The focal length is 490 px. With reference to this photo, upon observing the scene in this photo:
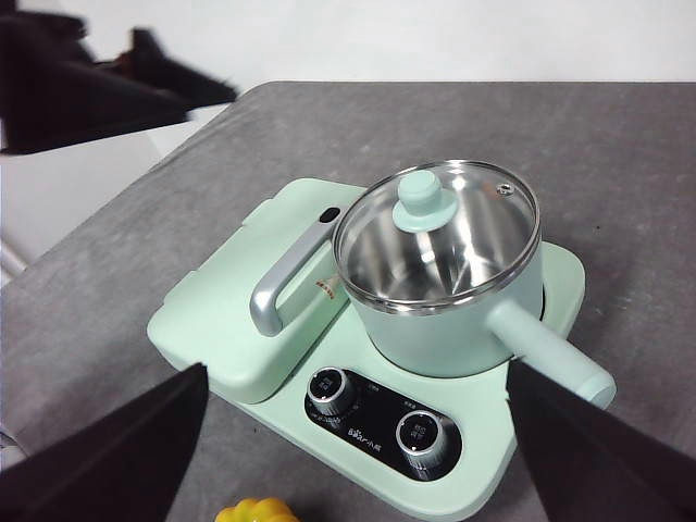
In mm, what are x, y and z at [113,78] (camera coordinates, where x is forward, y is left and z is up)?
(252, 124, 92)

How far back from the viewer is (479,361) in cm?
36.0

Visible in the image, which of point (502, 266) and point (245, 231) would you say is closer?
point (502, 266)

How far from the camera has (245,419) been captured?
0.471m

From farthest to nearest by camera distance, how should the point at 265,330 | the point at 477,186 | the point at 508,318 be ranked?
the point at 265,330
the point at 477,186
the point at 508,318

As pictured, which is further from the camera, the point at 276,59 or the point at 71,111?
the point at 276,59

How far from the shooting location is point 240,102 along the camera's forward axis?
3.406 ft

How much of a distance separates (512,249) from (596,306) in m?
0.159

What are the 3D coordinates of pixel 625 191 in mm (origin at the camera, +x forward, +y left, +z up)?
(532, -290, 73)

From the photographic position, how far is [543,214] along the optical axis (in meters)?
0.545

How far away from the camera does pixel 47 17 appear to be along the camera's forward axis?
253 mm

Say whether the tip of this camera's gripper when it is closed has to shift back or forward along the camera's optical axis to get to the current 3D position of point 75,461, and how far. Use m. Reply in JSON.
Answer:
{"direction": "back", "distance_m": 0.045}

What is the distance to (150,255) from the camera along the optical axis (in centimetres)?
72.2

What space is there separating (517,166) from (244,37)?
2.231 feet

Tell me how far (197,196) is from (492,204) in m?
0.572

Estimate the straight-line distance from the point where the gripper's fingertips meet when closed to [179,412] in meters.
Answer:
0.043

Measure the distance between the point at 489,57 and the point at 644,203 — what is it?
370 mm

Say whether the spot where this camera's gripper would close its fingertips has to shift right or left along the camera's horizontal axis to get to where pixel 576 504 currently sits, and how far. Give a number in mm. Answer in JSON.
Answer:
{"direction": "right", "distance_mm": 39}

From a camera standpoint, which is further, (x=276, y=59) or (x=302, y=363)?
(x=276, y=59)

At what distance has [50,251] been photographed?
0.818 metres

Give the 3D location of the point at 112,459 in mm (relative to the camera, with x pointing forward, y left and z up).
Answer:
(83, 41, -34)

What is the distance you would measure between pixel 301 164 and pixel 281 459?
0.479 meters

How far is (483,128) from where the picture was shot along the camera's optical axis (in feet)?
2.291

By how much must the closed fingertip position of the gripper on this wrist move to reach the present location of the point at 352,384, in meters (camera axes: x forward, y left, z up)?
(0.265, 0.004, -0.069)

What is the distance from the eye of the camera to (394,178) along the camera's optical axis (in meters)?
0.409

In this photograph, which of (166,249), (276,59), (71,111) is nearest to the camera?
(71,111)
